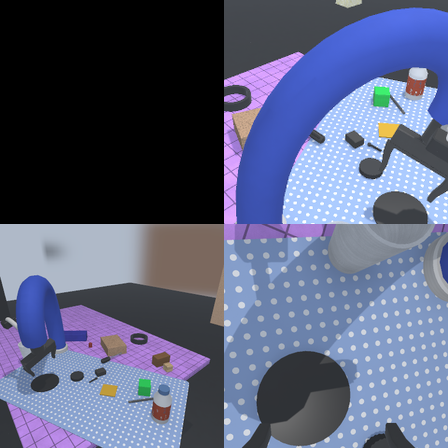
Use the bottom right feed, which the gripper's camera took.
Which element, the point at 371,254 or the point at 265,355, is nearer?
the point at 371,254

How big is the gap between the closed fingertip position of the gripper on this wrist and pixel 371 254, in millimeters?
142

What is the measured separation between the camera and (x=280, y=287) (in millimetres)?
220

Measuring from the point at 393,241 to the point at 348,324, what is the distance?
0.316ft

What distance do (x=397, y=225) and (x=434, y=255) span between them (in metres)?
0.089

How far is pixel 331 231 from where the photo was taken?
0.786ft

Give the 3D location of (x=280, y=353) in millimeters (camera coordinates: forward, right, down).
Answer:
(220, -59, 19)

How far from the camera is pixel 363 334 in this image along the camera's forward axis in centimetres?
24.9

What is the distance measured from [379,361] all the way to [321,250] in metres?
0.146

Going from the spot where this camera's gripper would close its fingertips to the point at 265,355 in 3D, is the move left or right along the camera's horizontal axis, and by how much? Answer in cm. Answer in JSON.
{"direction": "left", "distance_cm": 6.7}

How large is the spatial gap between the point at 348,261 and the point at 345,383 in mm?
131

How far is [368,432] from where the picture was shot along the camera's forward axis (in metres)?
0.251

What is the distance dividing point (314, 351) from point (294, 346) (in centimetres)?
2.3

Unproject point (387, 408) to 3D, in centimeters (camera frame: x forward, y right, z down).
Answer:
(25.8, 6.2, 8.9)

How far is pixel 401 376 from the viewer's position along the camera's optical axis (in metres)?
0.265

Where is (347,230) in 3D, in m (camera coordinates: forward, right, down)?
(0.164, 0.009, -0.083)

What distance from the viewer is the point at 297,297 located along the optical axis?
0.740ft

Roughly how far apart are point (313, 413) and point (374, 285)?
165 mm

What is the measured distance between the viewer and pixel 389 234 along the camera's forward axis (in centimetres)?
20.7

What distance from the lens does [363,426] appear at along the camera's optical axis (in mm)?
249

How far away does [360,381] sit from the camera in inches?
9.75
